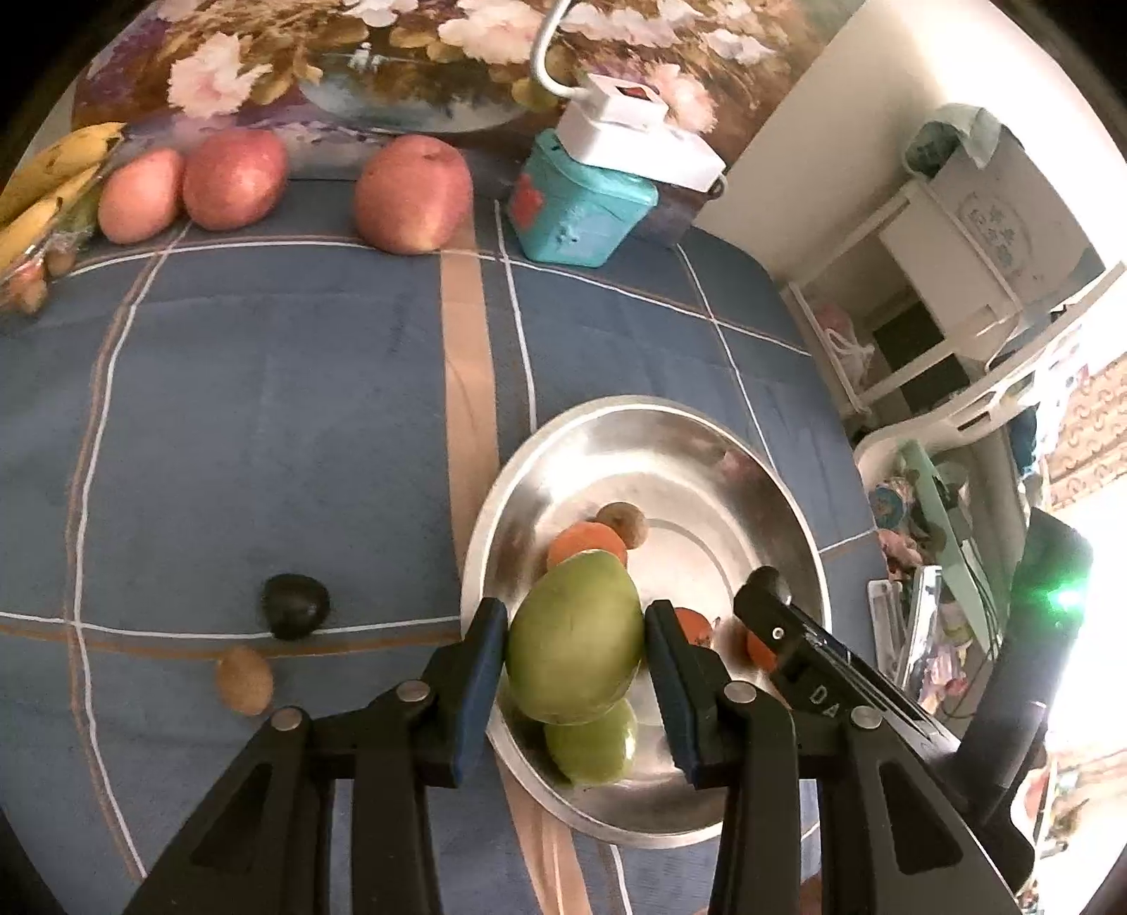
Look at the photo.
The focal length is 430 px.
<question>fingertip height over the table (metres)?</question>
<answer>0.064</answer>
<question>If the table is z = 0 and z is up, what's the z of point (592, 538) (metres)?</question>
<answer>0.024</answer>
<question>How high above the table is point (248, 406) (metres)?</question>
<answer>0.000</answer>
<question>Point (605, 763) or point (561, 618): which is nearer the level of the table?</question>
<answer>point (605, 763)</answer>
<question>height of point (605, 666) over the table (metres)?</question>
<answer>0.093</answer>
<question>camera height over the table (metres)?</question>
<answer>0.184</answer>
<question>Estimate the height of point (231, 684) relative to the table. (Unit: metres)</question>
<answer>0.018</answer>
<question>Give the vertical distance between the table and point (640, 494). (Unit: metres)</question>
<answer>0.000</answer>
